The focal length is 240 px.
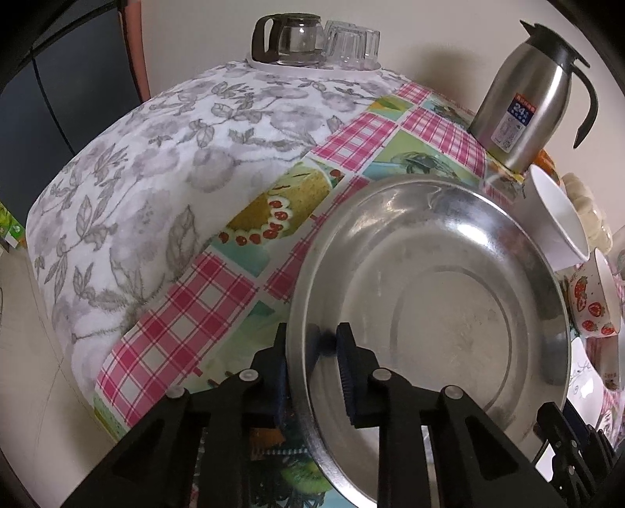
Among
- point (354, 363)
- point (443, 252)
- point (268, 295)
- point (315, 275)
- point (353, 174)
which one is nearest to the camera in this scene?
point (354, 363)

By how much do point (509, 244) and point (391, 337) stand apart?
139mm

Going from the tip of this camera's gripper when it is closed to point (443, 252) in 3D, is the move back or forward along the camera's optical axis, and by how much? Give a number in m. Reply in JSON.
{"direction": "forward", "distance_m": 0.027}

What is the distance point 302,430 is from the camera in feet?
0.264

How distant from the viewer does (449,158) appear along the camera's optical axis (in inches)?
8.76

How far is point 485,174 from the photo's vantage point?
22.3cm

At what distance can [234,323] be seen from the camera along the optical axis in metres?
0.128

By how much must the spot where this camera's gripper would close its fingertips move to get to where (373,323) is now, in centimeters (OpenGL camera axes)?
(3.5, 0.3, -0.1)

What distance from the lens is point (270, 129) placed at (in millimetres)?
211

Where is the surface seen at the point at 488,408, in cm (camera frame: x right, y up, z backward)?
(12.1, -9.6, -11.0)

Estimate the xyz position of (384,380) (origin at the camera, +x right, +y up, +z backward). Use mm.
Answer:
(25, -38, -72)

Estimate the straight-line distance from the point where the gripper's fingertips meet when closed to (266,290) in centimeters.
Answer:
3.5

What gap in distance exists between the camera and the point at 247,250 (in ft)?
0.487

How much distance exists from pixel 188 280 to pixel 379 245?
0.123 m

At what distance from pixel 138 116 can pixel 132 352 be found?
1.109ft

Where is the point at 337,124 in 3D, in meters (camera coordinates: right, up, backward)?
(0.028, 0.157, -0.225)

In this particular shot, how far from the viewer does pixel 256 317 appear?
0.428 ft

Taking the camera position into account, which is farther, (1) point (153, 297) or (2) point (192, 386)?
(1) point (153, 297)

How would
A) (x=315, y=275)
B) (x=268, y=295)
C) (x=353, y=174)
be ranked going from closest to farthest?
1. (x=315, y=275)
2. (x=268, y=295)
3. (x=353, y=174)

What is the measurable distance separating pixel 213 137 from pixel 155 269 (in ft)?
0.483

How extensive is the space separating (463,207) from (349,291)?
0.385ft

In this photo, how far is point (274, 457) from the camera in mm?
91

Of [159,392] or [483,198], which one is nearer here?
[159,392]

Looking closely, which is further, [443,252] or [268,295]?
[443,252]

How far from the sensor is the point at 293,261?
148mm

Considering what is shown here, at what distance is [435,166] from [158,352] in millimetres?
284

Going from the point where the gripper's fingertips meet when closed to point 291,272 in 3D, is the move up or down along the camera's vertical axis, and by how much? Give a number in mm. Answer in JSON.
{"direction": "up", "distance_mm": 33}
